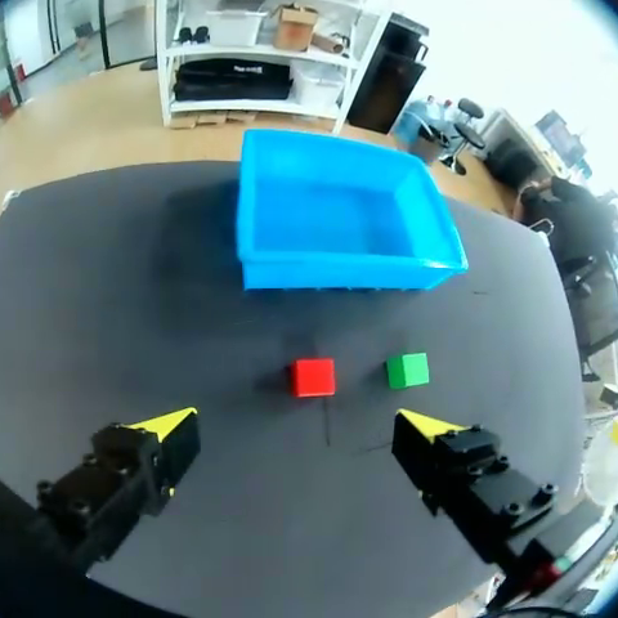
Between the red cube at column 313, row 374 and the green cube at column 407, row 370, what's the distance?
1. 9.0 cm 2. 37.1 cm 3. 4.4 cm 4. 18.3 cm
1. 9.0 cm
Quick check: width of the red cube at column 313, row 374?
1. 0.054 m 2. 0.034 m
2. 0.034 m
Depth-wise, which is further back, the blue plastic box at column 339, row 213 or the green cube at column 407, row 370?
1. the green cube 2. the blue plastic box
2. the blue plastic box
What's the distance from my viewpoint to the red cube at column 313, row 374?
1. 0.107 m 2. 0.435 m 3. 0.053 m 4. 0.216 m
4. 0.216 m
